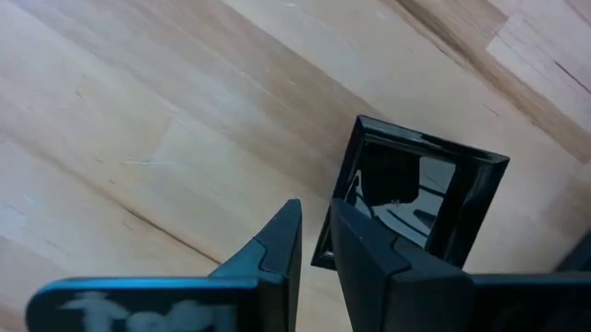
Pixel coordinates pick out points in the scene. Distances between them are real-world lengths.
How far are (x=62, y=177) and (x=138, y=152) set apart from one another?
35mm

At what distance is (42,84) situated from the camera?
116 millimetres

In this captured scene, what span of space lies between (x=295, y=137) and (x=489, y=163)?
0.075m

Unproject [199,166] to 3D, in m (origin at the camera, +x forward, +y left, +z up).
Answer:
(0.125, 0.039, -0.001)

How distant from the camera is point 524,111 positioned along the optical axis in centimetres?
12.3

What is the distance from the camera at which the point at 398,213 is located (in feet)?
0.405

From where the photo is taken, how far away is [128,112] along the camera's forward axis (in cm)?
11.9

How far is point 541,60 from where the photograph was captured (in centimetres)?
11.9

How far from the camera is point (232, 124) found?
12.1 centimetres

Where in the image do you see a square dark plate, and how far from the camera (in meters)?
(416, 205), 0.123 meters

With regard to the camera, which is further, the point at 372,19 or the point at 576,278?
the point at 372,19

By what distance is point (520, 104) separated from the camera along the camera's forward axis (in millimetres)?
122

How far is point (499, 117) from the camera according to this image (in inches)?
4.86

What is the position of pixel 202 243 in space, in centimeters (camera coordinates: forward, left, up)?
(13.3, 4.0, -3.5)

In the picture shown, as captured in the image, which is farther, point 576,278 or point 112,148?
point 112,148

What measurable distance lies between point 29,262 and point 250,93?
125 mm

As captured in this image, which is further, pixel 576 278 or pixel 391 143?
pixel 391 143

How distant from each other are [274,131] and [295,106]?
0.51 inches
